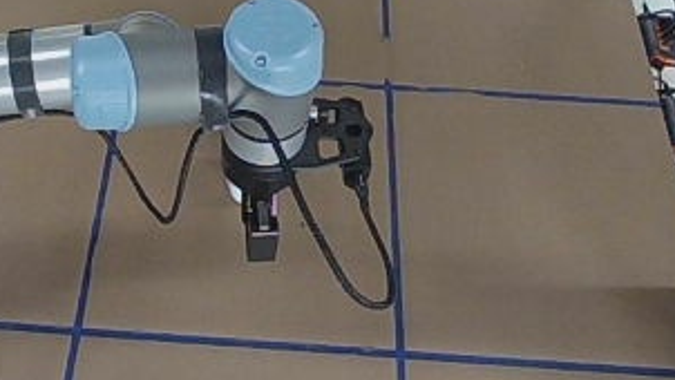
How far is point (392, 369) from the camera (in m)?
1.00
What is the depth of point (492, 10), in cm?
133.3
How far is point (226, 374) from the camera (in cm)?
99.5
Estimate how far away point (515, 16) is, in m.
1.33
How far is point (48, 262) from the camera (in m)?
1.08
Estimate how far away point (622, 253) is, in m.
1.08
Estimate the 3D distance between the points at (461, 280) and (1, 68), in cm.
65.5
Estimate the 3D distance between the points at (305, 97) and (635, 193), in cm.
71.8
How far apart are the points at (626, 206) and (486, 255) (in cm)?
21.3
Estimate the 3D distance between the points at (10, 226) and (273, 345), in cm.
38.4
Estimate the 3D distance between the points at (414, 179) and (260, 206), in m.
0.43
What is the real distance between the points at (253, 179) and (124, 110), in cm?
17.0
